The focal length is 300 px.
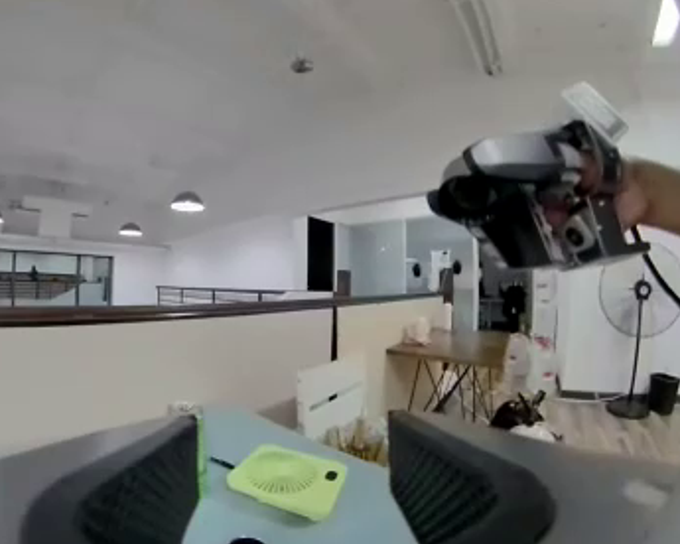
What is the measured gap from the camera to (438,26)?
2.582 metres

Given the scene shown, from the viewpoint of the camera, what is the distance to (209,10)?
2075 mm

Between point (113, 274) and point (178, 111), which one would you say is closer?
point (178, 111)

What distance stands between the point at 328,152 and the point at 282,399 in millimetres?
3796

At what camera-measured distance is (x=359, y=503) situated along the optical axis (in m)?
0.380

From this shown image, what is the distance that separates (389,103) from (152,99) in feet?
10.209

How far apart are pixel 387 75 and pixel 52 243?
689.7 centimetres

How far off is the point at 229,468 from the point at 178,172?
227.78 inches

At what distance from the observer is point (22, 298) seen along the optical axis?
12.911 feet

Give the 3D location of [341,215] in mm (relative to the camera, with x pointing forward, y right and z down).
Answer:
(5506, 49, -1046)

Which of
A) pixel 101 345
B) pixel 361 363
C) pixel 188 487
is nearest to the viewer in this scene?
pixel 188 487

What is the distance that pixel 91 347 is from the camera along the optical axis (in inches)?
18.29

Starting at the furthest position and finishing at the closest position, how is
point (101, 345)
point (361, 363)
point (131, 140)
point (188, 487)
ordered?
point (131, 140) > point (361, 363) > point (101, 345) > point (188, 487)

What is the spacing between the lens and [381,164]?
12.206 ft

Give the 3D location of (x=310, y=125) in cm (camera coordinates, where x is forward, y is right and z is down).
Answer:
(420.4, -39.1, -221.9)

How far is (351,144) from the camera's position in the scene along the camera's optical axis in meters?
3.897

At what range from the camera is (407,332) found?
1856 millimetres

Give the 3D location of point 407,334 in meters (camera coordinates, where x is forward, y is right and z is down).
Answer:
(1.853, 0.423, 0.385)

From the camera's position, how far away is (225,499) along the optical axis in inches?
13.89

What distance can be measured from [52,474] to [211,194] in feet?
19.562

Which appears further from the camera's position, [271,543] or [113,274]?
[113,274]

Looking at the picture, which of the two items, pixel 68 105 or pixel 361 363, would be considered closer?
pixel 361 363

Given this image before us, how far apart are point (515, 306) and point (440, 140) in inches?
116.44
